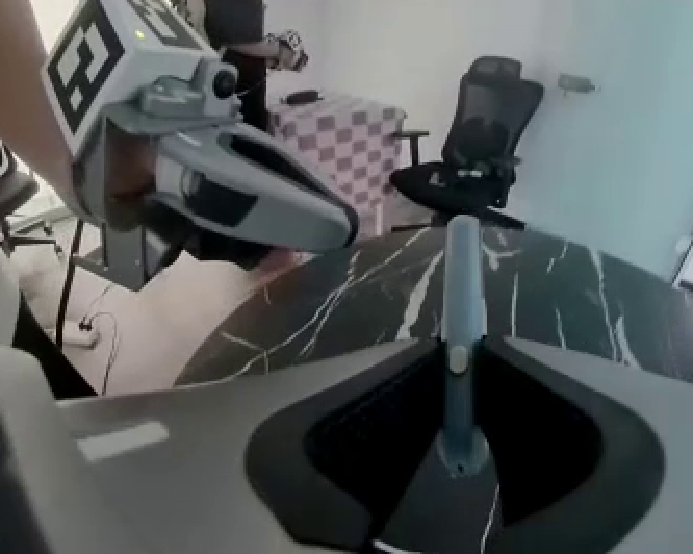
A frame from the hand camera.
<question>From where the camera sits, does the knife at 458,307 lie nearer than the point at 498,303?</question>
<answer>yes</answer>
<question>From where the camera sits, does the point at 675,126 lie nearer than the point at 352,57?</question>
<answer>yes</answer>
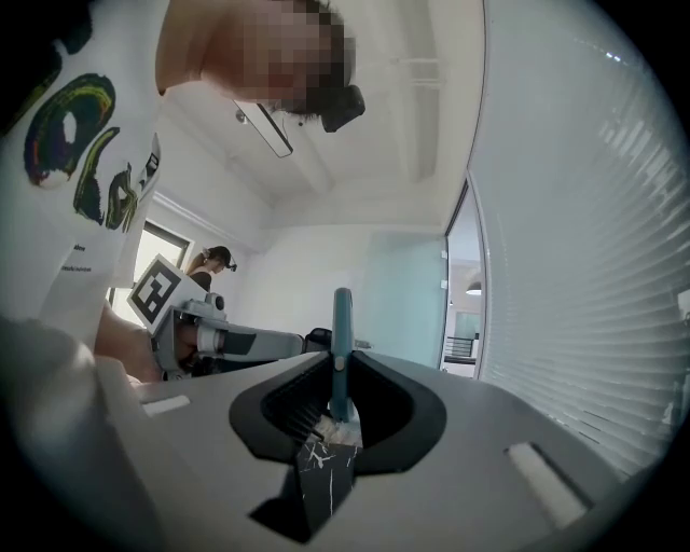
<question>From where the camera sits, does the knife at 342,352 lie nearer than the point at 234,177?</question>
<answer>yes</answer>
<question>From where the camera sits, does the point at 220,306 lie nearer than the point at 210,191?</question>
<answer>yes</answer>
